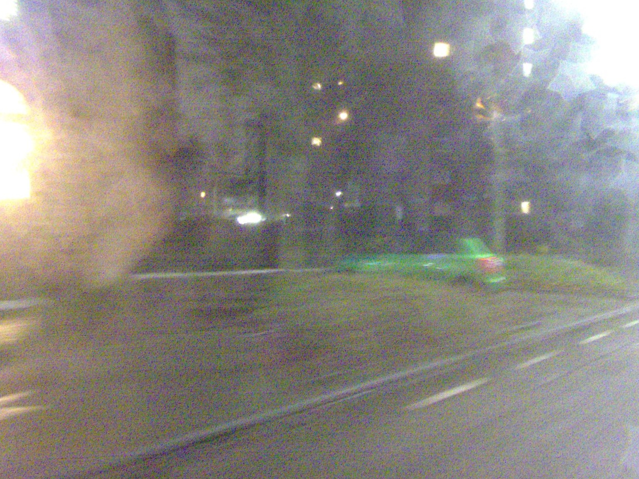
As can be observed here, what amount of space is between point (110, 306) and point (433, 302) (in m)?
5.23

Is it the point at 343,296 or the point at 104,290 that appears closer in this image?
the point at 343,296

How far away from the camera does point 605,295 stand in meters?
11.3

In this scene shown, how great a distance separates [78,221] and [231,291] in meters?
3.20

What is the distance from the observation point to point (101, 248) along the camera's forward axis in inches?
396

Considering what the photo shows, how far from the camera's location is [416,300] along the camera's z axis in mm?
6709

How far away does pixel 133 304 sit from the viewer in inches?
318

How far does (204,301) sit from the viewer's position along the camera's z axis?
8851 millimetres

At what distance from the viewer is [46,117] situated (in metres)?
8.72

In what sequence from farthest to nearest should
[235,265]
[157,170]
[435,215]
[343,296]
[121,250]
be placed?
[435,215]
[157,170]
[235,265]
[121,250]
[343,296]

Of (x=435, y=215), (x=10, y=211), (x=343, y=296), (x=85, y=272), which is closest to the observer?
(x=343, y=296)

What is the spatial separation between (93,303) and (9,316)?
2.00 meters

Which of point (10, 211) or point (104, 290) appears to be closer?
point (10, 211)

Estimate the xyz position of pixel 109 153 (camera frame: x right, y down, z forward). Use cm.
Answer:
(-473, -187, 1066)

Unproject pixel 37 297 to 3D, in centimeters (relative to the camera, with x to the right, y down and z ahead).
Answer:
(-425, 84, 719)

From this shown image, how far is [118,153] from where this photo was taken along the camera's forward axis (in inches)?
463

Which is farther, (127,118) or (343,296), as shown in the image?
(127,118)

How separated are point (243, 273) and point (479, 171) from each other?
29.4 meters

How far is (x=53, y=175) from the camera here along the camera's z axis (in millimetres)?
8823

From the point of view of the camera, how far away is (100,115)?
32.2 feet

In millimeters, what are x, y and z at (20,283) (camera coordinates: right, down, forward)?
(-5203, 736, 8286)

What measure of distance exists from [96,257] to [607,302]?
10819 mm

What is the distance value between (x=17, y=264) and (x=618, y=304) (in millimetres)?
11532
